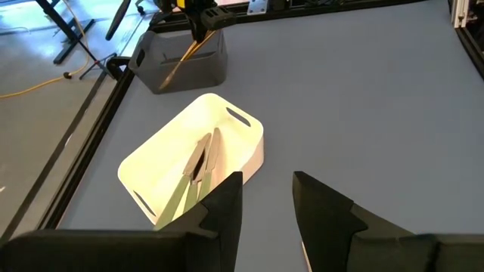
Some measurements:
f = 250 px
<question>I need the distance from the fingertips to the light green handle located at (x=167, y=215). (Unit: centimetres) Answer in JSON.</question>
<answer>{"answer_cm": 23.1}</answer>
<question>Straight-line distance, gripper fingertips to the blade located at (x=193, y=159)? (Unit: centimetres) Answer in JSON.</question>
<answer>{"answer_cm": 29.8}</answer>
